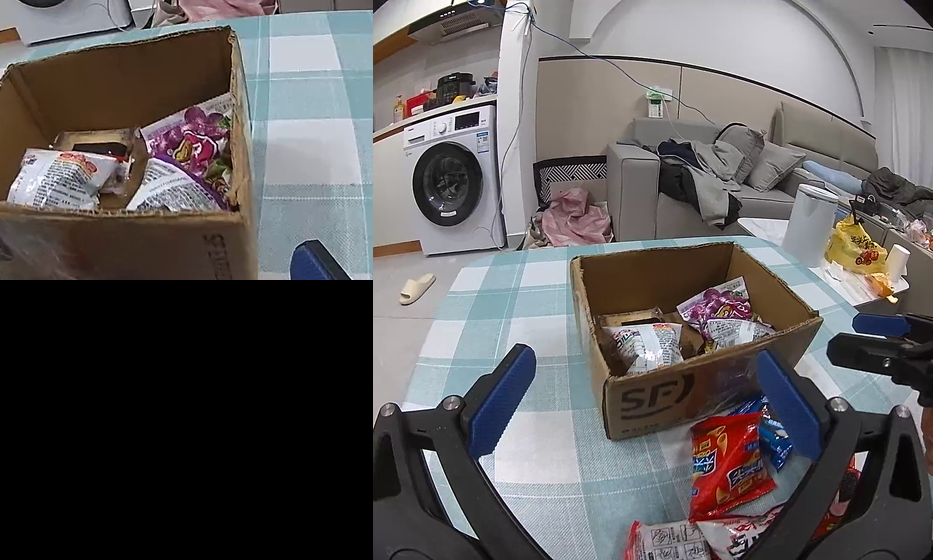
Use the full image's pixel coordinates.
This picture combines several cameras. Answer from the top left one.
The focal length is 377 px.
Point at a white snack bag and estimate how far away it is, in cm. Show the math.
Position in the image: (62, 185)
Endpoints: (16, 177), (104, 183)
Size in the image = √((104 − 16)² + (183 − 177)²) = 88 px
Real size ≈ 6.4 cm
Distance from the camera = focal length × real size ÷ size in the image = 377 × 6.4 ÷ 88 = 27.4 cm
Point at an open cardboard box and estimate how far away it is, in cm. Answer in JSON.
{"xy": [95, 255], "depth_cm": 18.1}
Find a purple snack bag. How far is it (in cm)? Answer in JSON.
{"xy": [184, 145], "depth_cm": 24.9}
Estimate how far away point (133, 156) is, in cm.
30.6
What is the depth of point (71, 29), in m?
1.717
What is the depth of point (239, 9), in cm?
140.3
